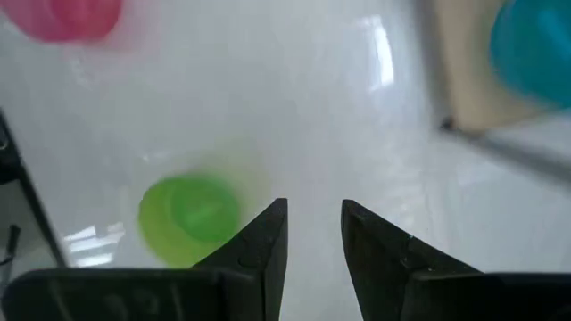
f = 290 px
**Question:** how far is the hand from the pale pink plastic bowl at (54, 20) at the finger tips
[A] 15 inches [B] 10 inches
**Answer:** [A] 15 inches

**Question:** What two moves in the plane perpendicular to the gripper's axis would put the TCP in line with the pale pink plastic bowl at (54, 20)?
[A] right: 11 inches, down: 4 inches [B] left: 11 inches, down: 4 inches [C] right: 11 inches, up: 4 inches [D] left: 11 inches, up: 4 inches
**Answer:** [D] left: 11 inches, up: 4 inches

